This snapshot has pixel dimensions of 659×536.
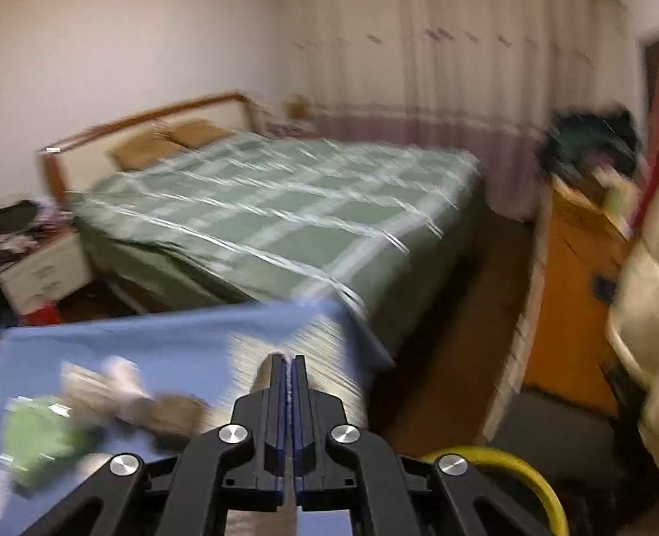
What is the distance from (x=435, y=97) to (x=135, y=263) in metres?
2.602

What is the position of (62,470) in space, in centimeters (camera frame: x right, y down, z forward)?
(-30.7, 24.0, 26.1)

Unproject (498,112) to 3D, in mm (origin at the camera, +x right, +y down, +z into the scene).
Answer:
(1397, -1247, 2335)

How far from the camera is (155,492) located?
0.056 metres

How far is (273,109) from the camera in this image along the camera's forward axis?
10.666 feet

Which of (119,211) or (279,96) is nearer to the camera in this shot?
(119,211)

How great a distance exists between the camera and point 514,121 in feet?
7.523

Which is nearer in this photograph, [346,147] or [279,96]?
[346,147]

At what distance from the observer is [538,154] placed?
6.070 ft

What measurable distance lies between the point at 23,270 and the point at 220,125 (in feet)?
6.574

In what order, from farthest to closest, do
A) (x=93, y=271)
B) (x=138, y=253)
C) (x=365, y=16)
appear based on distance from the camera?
(x=365, y=16) > (x=93, y=271) > (x=138, y=253)

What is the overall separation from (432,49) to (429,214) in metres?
2.039

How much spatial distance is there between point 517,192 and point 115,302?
10.043ft

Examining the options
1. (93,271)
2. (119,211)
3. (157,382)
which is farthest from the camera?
(93,271)

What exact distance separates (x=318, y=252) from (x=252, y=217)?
42.2cm

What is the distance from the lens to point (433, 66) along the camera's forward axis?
2.456 metres

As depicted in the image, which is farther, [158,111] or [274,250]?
[158,111]

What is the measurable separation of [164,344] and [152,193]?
63.65 inches

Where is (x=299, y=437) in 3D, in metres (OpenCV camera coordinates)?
(-0.007, 0.043, 0.079)

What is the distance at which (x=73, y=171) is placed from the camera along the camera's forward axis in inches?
70.87

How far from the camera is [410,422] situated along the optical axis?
1.182 m

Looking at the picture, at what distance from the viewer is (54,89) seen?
1551 mm

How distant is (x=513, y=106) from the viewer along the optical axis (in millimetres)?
2241
